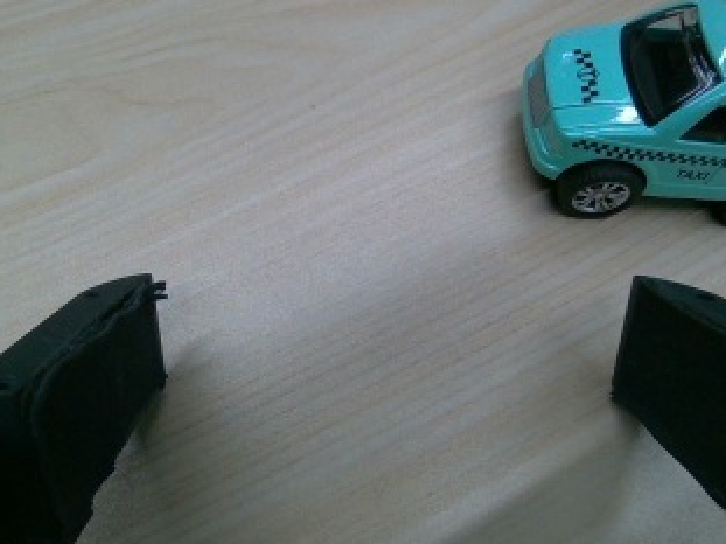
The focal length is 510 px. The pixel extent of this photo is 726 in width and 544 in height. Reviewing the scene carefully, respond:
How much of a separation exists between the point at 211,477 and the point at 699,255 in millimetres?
113

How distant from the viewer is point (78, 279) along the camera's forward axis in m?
0.108

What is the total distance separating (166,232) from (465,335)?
0.070 metres

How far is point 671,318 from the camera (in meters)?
0.077

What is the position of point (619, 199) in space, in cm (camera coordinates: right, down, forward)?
(5.6, -1.6, 11.2)

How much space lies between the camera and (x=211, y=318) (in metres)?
0.105

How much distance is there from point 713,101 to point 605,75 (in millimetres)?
20

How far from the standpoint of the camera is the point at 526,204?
12.0 cm

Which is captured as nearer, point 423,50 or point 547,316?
point 547,316

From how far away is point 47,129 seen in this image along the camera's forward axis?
126 millimetres

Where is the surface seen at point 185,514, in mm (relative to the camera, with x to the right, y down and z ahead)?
(-32, 43, 89)

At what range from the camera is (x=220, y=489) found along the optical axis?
9.1 cm

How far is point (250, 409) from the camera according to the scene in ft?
0.319

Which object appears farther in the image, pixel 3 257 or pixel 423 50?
pixel 423 50

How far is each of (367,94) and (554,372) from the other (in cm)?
8.3

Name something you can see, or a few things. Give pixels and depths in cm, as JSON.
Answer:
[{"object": "small turquoise toy taxi", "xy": [680, 103], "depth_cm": 9.7}, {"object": "light wooden table", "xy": [201, 134], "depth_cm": 12.7}]

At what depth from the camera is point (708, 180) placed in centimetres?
10.7

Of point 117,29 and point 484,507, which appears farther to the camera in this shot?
point 117,29
